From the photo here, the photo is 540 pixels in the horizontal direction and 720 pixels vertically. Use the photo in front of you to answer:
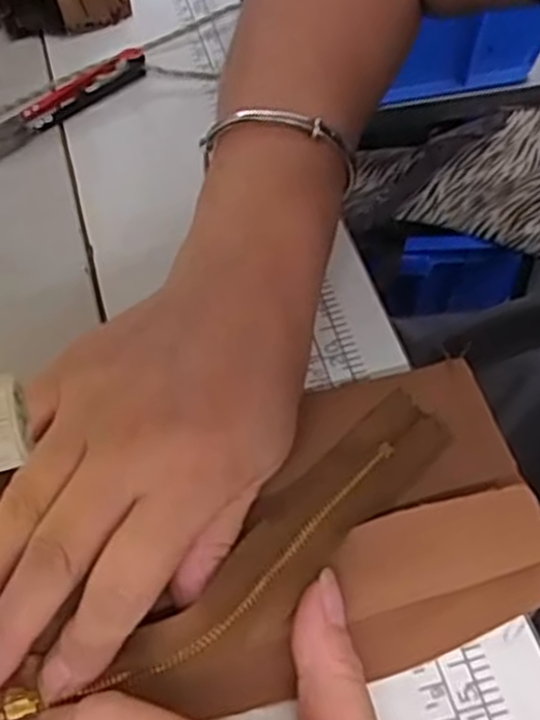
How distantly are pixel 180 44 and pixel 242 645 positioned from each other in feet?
0.972

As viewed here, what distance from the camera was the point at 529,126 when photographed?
800mm

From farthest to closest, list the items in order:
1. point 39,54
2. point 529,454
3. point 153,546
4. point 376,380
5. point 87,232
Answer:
1. point 529,454
2. point 39,54
3. point 87,232
4. point 376,380
5. point 153,546

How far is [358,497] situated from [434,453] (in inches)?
1.32

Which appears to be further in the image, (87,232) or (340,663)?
(87,232)

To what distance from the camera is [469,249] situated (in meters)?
0.868

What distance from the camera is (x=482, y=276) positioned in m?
0.943

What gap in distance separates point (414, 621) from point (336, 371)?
0.095 metres

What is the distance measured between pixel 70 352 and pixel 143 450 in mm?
50

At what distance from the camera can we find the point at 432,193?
2.687 feet

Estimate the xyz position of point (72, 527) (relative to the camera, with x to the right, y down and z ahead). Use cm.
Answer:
(-6.1, 5.1, 23.8)

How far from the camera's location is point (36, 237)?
1.129 ft

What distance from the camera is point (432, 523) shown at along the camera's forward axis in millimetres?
263

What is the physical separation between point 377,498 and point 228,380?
7.5 cm

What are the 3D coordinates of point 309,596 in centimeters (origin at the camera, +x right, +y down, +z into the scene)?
(1.2, 7.4, 25.6)

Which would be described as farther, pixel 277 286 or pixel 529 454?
pixel 529 454

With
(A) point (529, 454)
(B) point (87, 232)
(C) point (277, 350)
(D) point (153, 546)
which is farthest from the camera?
(A) point (529, 454)

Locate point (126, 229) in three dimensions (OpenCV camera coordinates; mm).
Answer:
(-64, -59, 343)

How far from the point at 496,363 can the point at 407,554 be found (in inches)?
10.79

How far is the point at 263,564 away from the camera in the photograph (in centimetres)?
26.3

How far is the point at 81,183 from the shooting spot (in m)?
0.351

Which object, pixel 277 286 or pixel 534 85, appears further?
pixel 534 85

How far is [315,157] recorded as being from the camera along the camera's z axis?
0.967 feet
